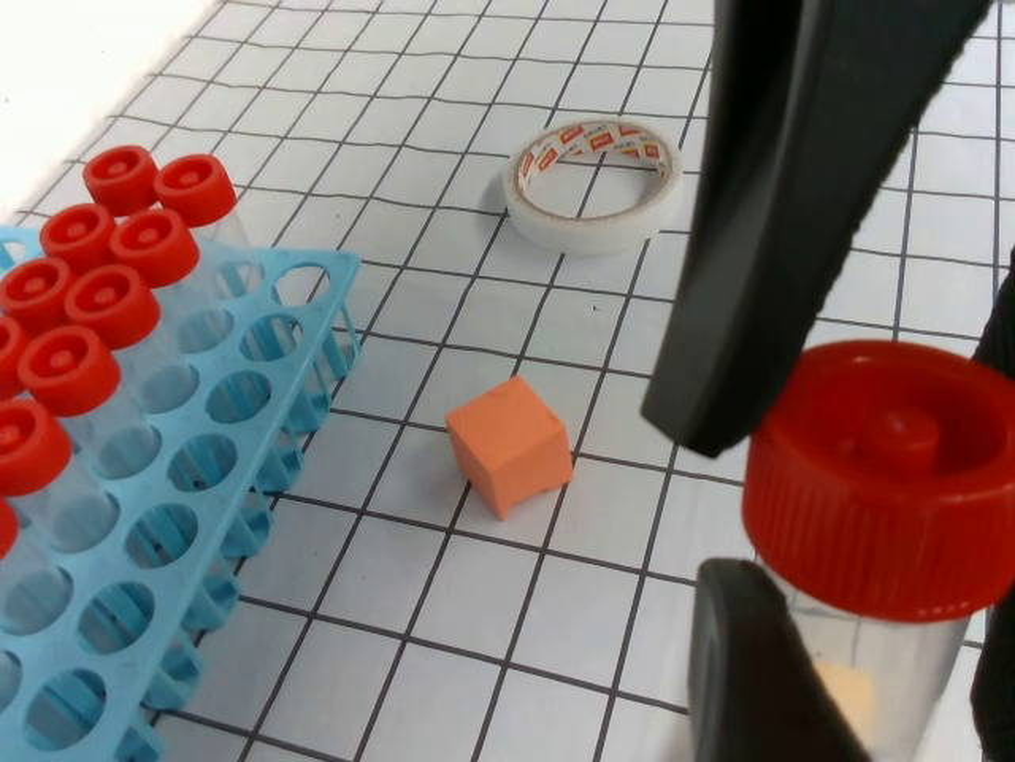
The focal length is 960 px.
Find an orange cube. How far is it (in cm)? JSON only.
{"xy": [509, 440], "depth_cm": 36.9}
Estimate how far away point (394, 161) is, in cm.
56.3
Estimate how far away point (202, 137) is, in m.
0.61
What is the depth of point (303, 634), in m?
0.37
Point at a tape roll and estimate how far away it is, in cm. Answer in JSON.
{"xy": [619, 230], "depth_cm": 47.9}
